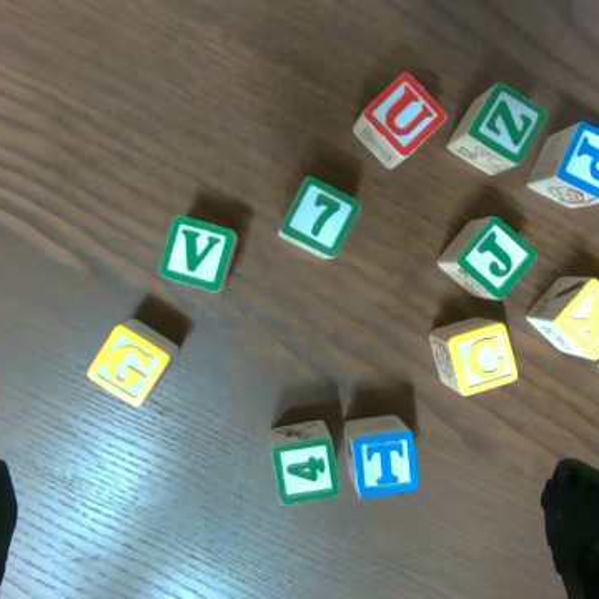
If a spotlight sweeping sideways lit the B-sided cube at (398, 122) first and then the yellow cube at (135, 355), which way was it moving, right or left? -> left
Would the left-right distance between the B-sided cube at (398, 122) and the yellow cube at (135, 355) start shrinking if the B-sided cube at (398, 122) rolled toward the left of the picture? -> yes
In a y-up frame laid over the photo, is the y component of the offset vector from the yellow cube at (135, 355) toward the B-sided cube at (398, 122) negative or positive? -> positive
